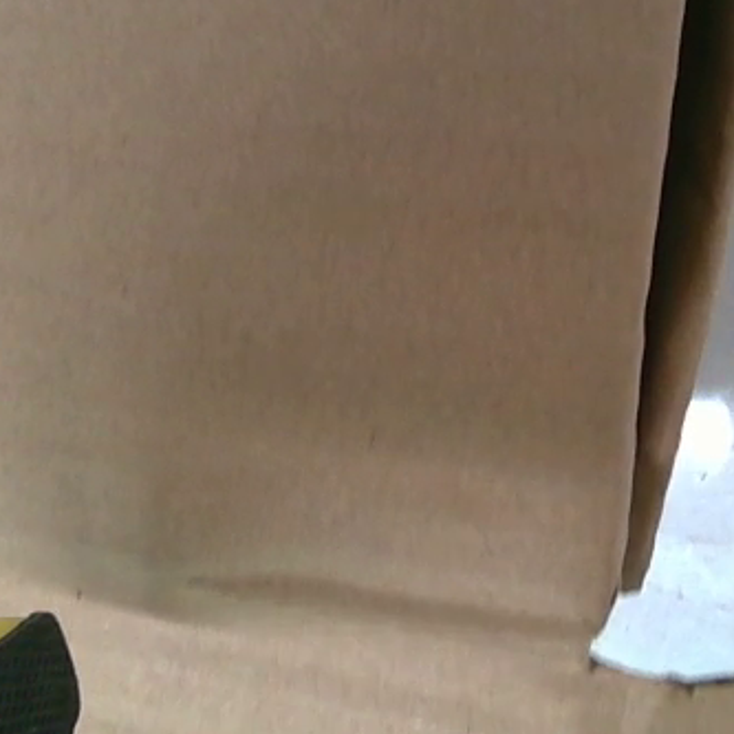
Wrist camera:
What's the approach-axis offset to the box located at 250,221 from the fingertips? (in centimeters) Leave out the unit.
7.8
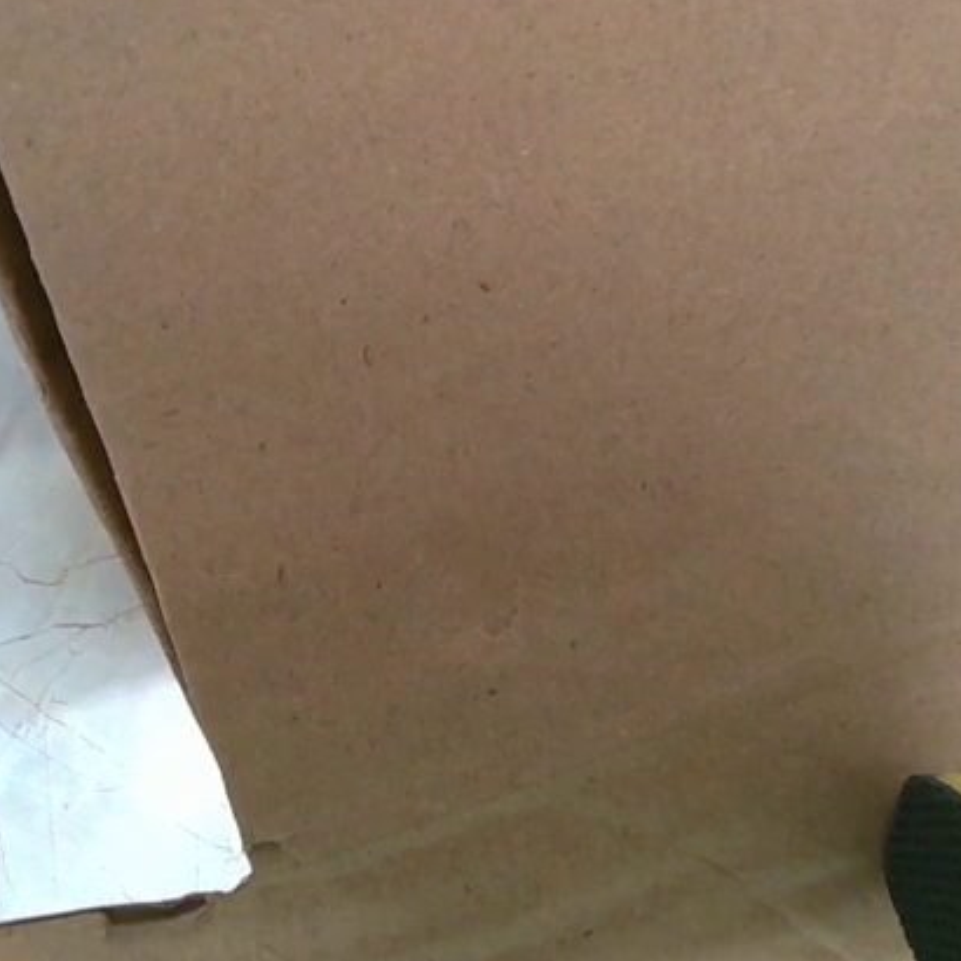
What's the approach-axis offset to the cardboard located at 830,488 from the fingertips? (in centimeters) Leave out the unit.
1.8
